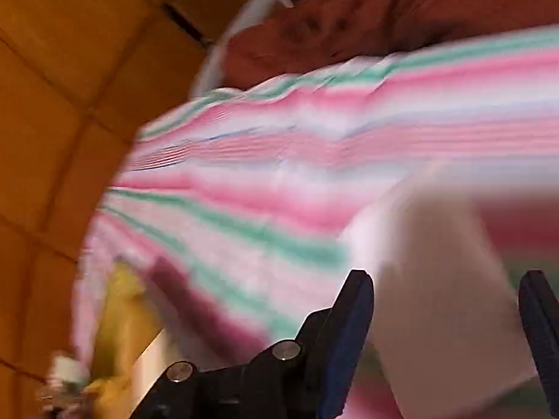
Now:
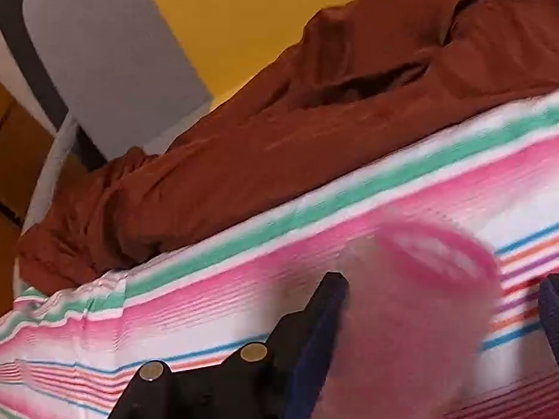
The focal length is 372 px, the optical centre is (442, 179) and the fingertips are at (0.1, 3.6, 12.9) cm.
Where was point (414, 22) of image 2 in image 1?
out of view
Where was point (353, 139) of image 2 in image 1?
out of view
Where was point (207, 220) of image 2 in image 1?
[513, 17]
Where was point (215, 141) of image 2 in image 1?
out of view
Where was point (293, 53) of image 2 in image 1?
out of view
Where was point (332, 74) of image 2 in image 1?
out of view
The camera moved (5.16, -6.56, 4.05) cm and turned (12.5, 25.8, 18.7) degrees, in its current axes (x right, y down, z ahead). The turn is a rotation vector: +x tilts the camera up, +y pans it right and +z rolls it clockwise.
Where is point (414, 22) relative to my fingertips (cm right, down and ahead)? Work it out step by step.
In image 1: out of view, so can't triangulate
Depth by eye ≈ 23.5 cm
Right of the camera ≈ -1.9 cm
Down from the camera ≈ -10.6 cm
Offset = (right, down, depth) - fingertips = (-1.9, -10.6, 23.5) - (0.1, 3.6, 12.9) = (-2.0, -14.2, 10.6) cm
Between the fingers? no
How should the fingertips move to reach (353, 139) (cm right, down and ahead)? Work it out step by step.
In image 1: out of view, so can't triangulate
Depth by eye ≈ 18.0 cm
Right of the camera = (x - centre x) × depth / focal length = (353 - 442) × 18.0 / 372 = -4.3 cm
Down from the camera = (y - centre y) × depth / focal length = (139 - 179) × 18.0 / 372 = -1.9 cm
Offset = (right, down, depth) - fingertips = (-4.3, -1.9, 18.0) - (0.1, 3.6, 12.9) = (-4.4, -5.5, 5.1) cm
Between the fingers? no
